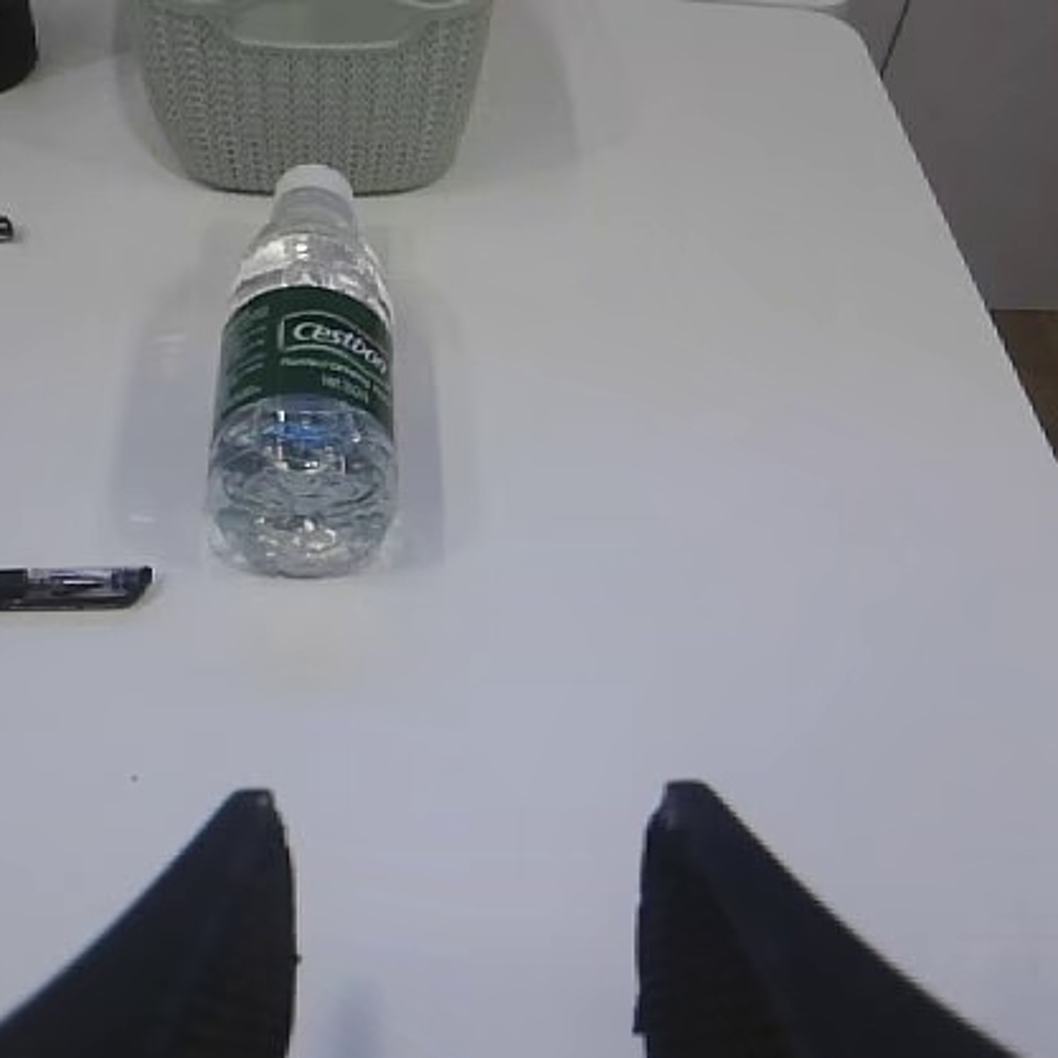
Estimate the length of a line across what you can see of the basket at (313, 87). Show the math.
True span ≈ 13.5 cm
Opposite edges: (145, 97), (473, 97)
Span in the image = 473 - 145 = 328 px
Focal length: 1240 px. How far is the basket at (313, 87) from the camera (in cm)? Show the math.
Distance = focal length · true span / span in the image = 1240 · 13.5 / 328 = 51.0 cm
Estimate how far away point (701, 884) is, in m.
0.096
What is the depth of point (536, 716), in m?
0.390
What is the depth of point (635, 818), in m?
0.371
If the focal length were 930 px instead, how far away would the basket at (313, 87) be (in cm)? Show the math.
Distance = focal length · true span / span in the image = 930 · 13.5 / 328 = 38.3 cm
